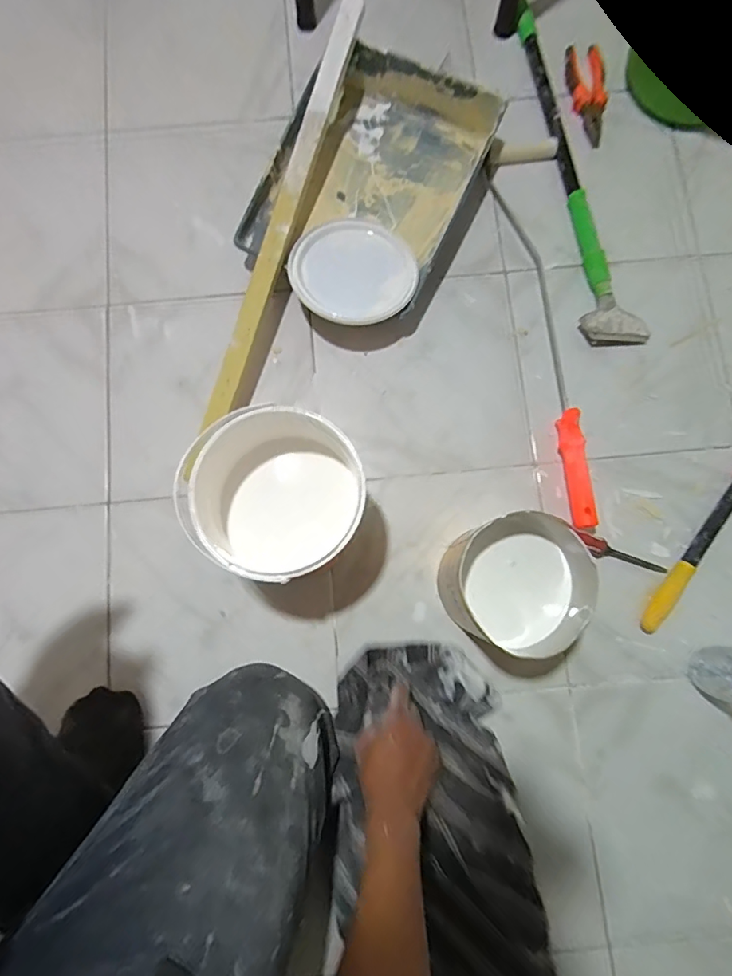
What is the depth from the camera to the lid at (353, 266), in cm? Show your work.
Edges: (287, 274), (419, 274)
Real size across the view: about 18.7 cm
Apparent size = 419 - 287 = 132 px
Focal length: about 510 px
Depth = focal length * real size / apparent size = 510 * 18.7 / 132 = 72.2 cm
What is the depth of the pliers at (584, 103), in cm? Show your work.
Edges: (588, 47), (598, 147)
Real size across the view: about 16.0 cm
Apparent size = sqrt((598 - 588)^2 + (147 - 47)^2) = 100 px
Depth = focal length * real size / apparent size = 510 * 16.0 / 100 = 81.6 cm
